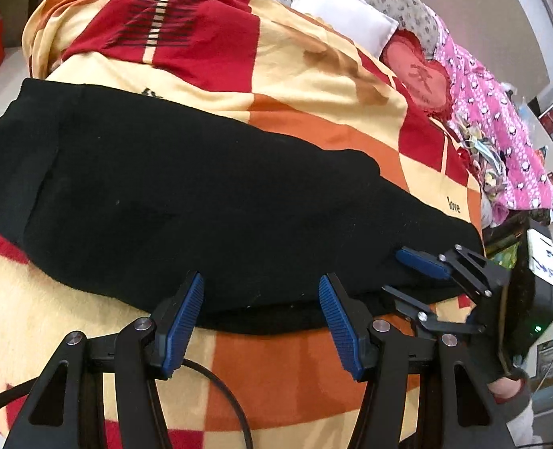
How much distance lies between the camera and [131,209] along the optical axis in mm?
114

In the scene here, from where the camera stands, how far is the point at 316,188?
0.176m

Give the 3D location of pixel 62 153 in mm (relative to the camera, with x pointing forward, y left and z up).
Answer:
(93, 117, 39)

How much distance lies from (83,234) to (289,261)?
0.402ft

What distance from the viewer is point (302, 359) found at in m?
0.152

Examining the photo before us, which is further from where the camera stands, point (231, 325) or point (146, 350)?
point (231, 325)

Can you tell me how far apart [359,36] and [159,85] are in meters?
0.747

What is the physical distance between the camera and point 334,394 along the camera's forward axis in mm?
150

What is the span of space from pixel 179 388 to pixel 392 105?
1.360 ft

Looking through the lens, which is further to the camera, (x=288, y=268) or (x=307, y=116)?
(x=307, y=116)

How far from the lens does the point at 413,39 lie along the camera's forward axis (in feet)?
2.287

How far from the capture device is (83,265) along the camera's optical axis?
3.92 inches

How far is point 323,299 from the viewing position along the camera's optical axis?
0.377 feet

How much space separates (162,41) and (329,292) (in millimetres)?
305

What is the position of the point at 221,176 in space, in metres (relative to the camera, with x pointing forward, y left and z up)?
(0.144, 0.033, 0.029)

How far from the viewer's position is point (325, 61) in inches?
10.63

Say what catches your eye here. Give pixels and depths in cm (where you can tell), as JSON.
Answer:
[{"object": "white pillow", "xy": [344, 13]}, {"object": "red heart cushion", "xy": [420, 73], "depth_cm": 71.8}, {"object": "black cable", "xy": [238, 408]}]

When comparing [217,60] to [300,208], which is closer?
[300,208]
